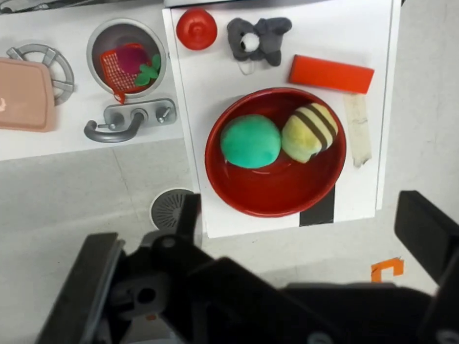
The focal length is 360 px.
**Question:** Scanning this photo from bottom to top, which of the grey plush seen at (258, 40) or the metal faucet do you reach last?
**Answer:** the grey plush

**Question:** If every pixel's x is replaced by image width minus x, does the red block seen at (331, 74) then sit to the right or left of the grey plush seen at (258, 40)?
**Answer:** left

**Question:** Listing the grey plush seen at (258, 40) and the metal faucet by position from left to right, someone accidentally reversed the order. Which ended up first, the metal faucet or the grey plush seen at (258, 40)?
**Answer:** the grey plush

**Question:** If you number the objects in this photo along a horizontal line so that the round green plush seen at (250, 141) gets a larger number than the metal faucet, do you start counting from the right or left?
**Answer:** left

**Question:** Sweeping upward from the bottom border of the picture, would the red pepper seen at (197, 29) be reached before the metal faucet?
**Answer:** no

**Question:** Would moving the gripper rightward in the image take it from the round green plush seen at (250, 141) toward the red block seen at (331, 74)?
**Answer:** yes

